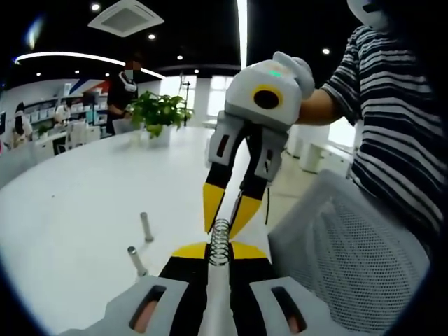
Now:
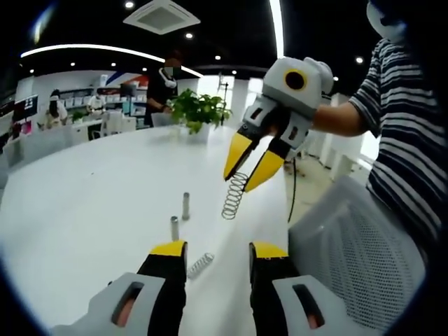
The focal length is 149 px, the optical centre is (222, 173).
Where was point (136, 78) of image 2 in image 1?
[99, 85]
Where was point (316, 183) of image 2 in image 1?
[286, 173]
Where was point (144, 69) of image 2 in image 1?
[107, 75]
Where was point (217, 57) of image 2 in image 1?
[179, 57]
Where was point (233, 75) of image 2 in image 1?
[195, 74]
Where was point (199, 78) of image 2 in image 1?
[161, 79]
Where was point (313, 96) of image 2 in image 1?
moved
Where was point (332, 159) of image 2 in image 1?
[300, 148]
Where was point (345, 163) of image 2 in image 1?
[314, 151]
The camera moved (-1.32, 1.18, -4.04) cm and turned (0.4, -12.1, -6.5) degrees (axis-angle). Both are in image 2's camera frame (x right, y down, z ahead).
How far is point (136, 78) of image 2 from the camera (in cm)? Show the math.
In image 1: (99, 85)
Lens distortion: too large to triangulate
Depth by eye ≈ 368.1 cm
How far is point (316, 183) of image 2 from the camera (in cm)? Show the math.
In image 1: (286, 173)
Lens distortion: too large to triangulate
Depth by eye ≈ 265.0 cm
